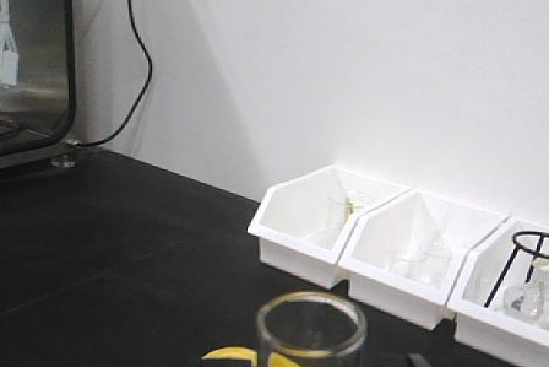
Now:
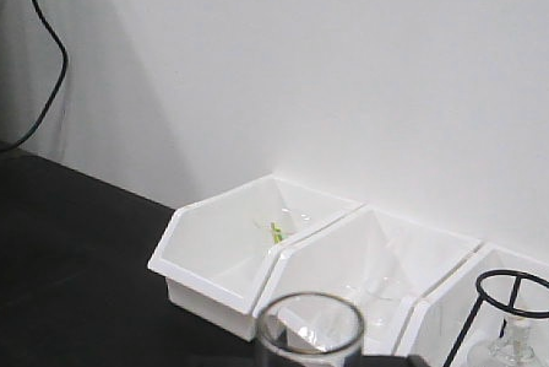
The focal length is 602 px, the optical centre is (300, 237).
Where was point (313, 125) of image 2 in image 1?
[371, 125]
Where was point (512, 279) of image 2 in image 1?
[537, 238]
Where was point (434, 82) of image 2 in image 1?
[474, 91]
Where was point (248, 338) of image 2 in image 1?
[328, 286]
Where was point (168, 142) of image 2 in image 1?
[239, 139]
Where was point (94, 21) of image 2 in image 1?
[180, 38]
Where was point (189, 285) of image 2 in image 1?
[285, 244]
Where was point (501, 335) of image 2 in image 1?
[528, 280]
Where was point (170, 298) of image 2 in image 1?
[261, 259]
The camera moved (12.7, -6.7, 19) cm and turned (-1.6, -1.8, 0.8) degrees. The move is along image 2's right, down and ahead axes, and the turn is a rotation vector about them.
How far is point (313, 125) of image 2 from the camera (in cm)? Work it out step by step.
In image 1: (371, 125)
Lens distortion: small
With the camera's turn undone = (371, 125) rotated by (1.6, 1.8, -0.8) degrees = (389, 106)
Shift in x = 389 − 313 = 76 px
Pixels from centre = 389 − 300 = 89 px
Depth = (focal length × move right − pixels from centre × move ahead) / shift = (602 × 12.7 − 89 × 19) / 76 = (7645.4 − 1691) / 76 = 5954.4 / 76 = 78.3 cm
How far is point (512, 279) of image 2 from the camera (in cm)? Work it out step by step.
In image 1: (537, 238)
Lens distortion: small
With the camera's turn undone = (537, 238) rotated by (1.6, 1.8, -0.8) degrees = (559, 218)
Shift in y = 218 − 279 = -61 px
Pixels from centre = 218 − 237 = -19 px
Depth = (focal length × move down − pixels from centre × move ahead) / shift = (602 × (-6.7) − (-19) × 19) / (-61) = (-4033.4 − (-361)) / (-61) = -3672.4 / (-61) = 60.2 cm
